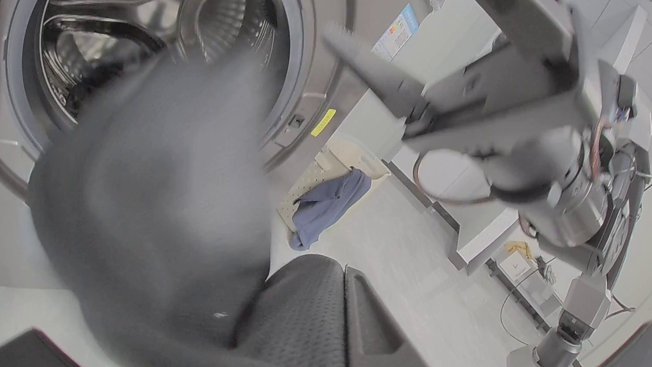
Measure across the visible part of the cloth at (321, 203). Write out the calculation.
Physical span ~ 13.7 cm
Endpoints: (309, 190), (338, 220)
Span in the image = sqrt((338 - 309)**2 + (220 - 190)**2) = 42 px
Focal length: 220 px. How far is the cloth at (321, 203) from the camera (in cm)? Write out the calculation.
Depth = focal length * physical span / span in the image = 220 * 13.7 / 42 = 71.8 cm
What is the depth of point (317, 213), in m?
0.680
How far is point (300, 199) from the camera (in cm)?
71.3
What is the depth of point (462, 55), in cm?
186.8
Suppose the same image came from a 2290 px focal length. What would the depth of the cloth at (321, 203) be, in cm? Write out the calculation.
Depth = focal length * physical span / span in the image = 2290 * 13.7 / 42 = 747.0 cm
